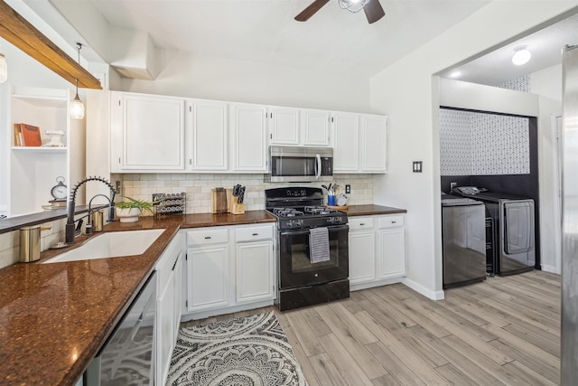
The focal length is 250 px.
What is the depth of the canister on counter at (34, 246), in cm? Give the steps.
Endpoints: (35, 225), (35, 261)
True size ≈ 17.7 cm
Size in the image = 261 − 225 = 36 px
Distance from the camera = focal length × true size ÷ size in the image = 250 × 17.7 ÷ 36 = 122.9 cm
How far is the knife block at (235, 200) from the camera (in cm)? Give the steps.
Endpoints: (233, 188), (235, 214)
True size ≈ 29.5 cm
Size in the image = √((235 − 233)² + (214 − 188)²) = 26 px
Distance from the camera = focal length × true size ÷ size in the image = 250 × 29.5 ÷ 26 = 283.7 cm
